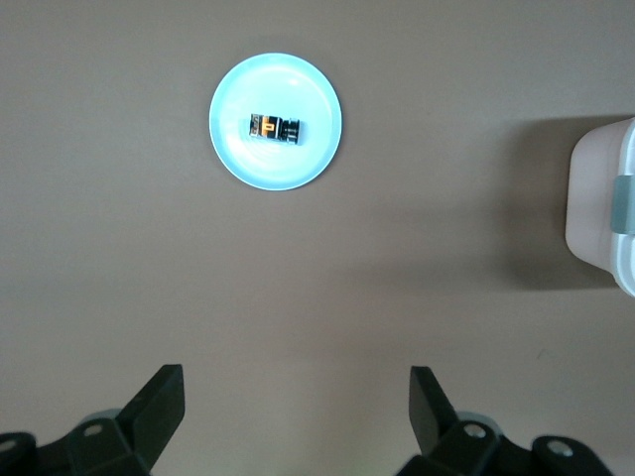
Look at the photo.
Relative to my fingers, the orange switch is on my left.
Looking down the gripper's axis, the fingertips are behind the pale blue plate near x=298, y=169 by 40.8 cm.
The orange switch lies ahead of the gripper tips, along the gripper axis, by 37.2 cm.
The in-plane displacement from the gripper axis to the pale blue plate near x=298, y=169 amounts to 2.3 cm left and 13.3 cm up.
